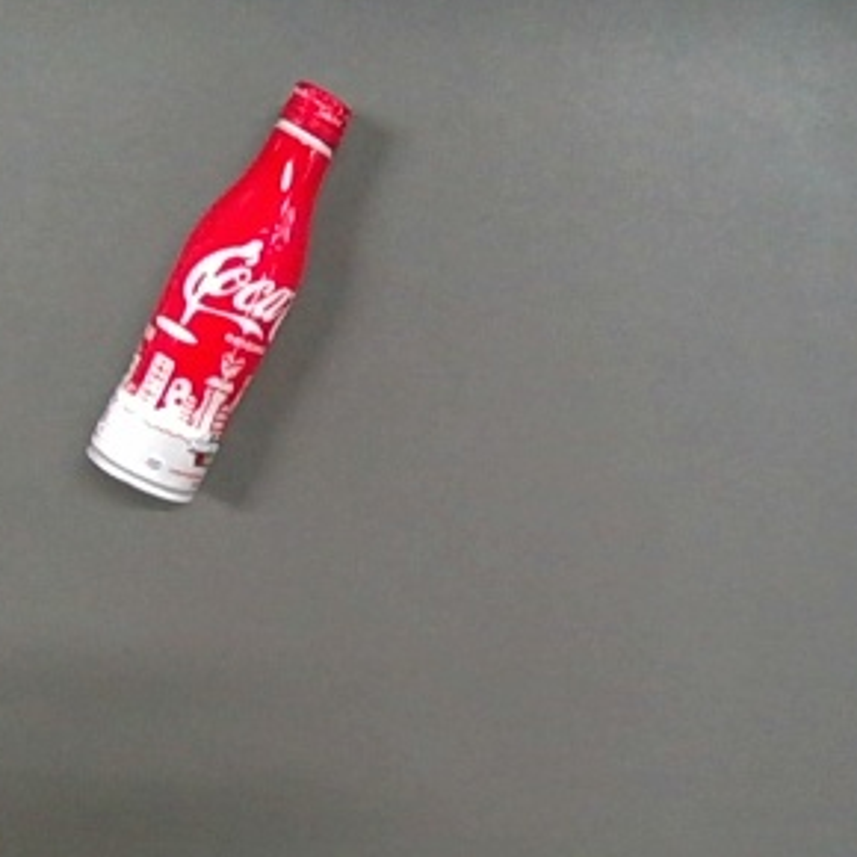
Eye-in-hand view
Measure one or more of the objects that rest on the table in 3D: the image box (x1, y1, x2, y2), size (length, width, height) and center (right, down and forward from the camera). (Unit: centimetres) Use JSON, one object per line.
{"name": "red coca-cola bottle", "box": [89, 83, 349, 502], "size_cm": [18.8, 5.0, 4.5], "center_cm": [-8.7, -5.9, 52.0]}

